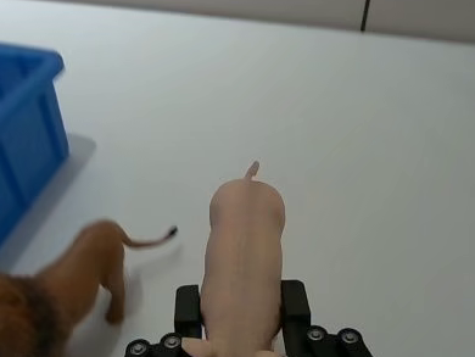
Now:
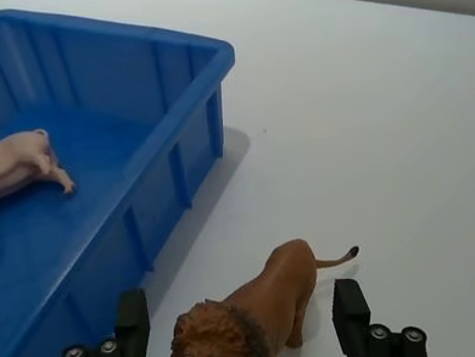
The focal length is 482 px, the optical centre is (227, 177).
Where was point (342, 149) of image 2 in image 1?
[181, 146]
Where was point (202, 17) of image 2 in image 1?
[62, 36]
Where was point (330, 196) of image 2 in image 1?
[166, 188]
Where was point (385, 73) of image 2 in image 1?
[227, 78]
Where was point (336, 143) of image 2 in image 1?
[177, 141]
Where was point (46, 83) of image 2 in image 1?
out of view
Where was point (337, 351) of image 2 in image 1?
[157, 321]
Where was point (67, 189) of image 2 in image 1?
out of view
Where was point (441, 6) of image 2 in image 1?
[284, 19]
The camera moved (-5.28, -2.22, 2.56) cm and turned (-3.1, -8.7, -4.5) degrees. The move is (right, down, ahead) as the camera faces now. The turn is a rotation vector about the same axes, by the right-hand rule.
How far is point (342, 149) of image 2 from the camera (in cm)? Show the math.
Match in image 1: (181, 146)
Lens distortion: small
With the camera's turn undone = (181, 146) rotated by (3.1, 8.7, 4.5) degrees = (258, 119)
Parallax in x = 258 - 342 = -84 px
Pixels from centre = 258 - 227 = 31 px
Depth = (focal length * move right - pixels from centre * move ahead) / parallax = (482 * (-5.28) - 31 * 2.56) / (-84) = (-2544.96 - 79.36) / (-84) = -2624.32 / (-84) = 31.2 cm
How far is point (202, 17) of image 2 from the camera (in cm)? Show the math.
Match in image 1: (62, 36)
Lens distortion: small
With the camera's turn undone = (62, 36) rotated by (3.1, 8.7, 4.5) degrees = (150, 4)
Parallax in x = 150 - 202 = -52 px
Pixels from centre = 150 - 227 = -77 px
Depth = (focal length * move right - pixels from centre * move ahead) / parallax = (482 * (-5.28) - (-77) * 2.56) / (-52) = (-2544.96 - (-197.12)) / (-52) = -2347.84 / (-52) = 45.2 cm
